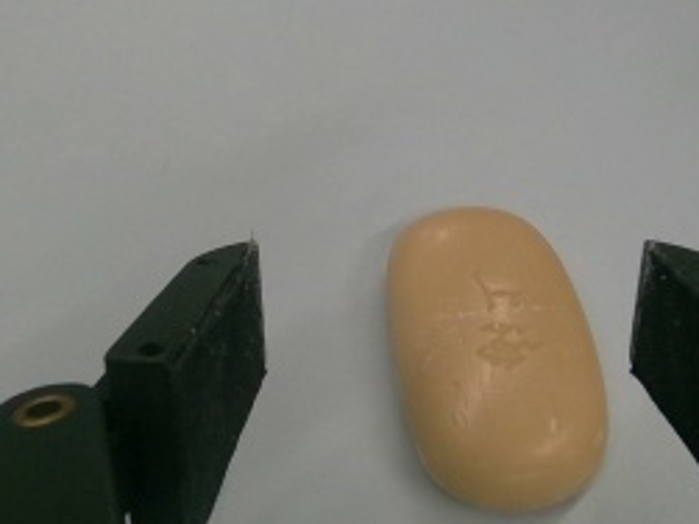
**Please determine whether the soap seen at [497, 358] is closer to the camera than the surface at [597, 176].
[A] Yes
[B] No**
[A]

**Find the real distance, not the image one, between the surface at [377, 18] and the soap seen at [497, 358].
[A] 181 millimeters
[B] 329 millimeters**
[A]

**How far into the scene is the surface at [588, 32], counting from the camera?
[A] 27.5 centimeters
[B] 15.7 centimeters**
[A]

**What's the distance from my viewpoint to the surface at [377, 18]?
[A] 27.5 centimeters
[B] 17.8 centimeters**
[A]

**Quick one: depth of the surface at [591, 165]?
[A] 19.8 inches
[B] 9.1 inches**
[B]

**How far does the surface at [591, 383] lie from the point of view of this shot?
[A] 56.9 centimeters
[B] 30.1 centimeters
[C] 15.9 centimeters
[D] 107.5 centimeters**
[C]

